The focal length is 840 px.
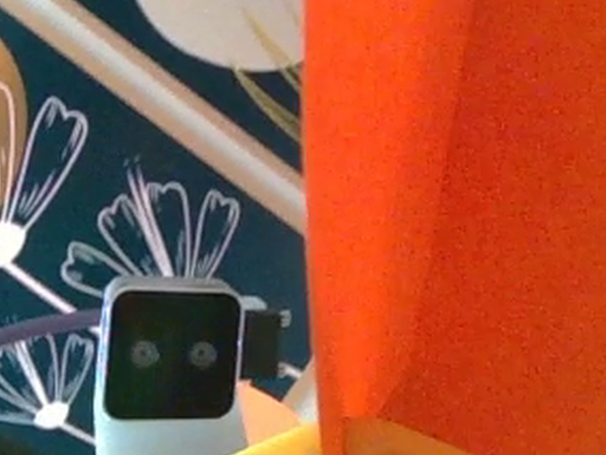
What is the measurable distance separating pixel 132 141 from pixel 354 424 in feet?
2.25

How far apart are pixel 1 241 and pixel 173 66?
0.698 ft

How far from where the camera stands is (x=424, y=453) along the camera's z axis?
0.272 ft

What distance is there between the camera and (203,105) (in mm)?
765

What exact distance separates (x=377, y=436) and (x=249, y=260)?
0.70 meters

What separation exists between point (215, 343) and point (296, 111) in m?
0.54

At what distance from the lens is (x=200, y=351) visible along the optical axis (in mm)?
271

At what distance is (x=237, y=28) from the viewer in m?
0.77

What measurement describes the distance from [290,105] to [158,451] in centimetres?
54.7

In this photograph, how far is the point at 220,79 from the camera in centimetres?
76.8

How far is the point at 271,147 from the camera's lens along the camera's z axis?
0.78m

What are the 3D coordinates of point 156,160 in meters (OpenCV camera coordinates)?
(-0.131, -0.061, 0.757)

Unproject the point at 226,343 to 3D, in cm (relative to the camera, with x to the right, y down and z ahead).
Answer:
(-2.4, 3.6, 27.3)

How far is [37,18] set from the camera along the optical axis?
0.71 m

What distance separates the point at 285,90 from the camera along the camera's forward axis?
0.78 meters

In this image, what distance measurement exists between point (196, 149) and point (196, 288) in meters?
0.51

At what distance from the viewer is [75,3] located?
0.72 meters

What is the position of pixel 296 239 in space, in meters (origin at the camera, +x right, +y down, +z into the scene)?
(-0.005, 0.010, 0.792)
